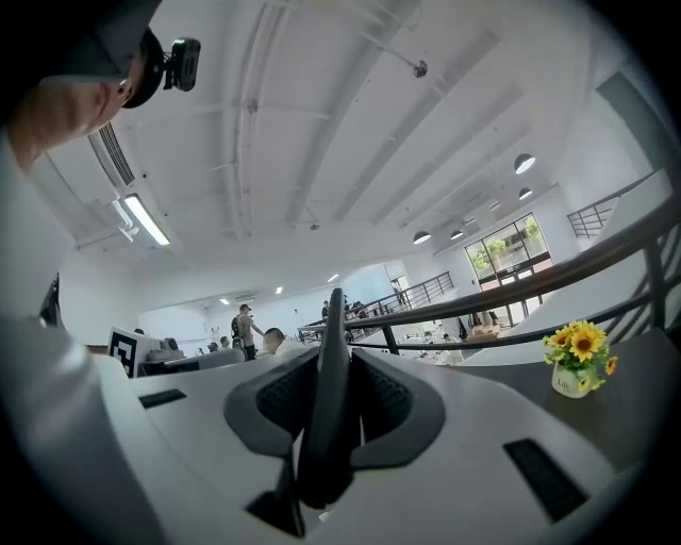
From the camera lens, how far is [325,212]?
14.938ft

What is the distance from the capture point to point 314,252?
184.06 inches

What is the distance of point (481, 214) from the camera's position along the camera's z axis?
4.805 meters

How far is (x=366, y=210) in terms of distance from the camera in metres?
5.007

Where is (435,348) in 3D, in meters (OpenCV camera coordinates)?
(0.564, 0.451, 0.792)

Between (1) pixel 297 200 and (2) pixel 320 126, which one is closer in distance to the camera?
(2) pixel 320 126

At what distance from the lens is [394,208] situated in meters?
4.865

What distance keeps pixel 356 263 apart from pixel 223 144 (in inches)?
179.27

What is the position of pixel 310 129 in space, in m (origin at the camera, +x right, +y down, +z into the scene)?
(-0.449, -2.263, 2.051)

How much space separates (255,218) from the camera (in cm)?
350.7

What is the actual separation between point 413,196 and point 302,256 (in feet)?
13.078

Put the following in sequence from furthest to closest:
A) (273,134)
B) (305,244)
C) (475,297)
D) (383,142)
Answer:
(305,244)
(383,142)
(273,134)
(475,297)

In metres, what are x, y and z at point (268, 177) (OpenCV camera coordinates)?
(-1.313, -1.767, 2.636)

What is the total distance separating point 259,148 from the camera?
2022 mm

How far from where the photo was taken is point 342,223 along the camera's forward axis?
518.1 cm

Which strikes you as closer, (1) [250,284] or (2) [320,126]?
(2) [320,126]

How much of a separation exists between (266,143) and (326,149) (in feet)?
3.240

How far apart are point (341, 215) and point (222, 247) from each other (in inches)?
135.36

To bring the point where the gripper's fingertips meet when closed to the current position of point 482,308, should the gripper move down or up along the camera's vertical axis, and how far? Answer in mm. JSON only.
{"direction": "down", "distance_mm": 109}

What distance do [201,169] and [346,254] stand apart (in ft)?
13.996

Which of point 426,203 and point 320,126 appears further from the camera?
point 426,203

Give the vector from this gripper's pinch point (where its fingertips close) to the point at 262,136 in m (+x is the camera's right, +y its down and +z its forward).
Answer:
(-1.138, -2.075, 1.755)

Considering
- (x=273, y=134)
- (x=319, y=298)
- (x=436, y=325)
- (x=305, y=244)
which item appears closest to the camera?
(x=273, y=134)

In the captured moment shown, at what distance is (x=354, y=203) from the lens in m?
4.316

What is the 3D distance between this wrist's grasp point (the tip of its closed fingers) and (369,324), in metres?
1.234

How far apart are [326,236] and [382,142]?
119.01 inches

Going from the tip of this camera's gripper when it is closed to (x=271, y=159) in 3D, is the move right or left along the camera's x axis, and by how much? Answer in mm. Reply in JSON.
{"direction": "left", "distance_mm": 1133}
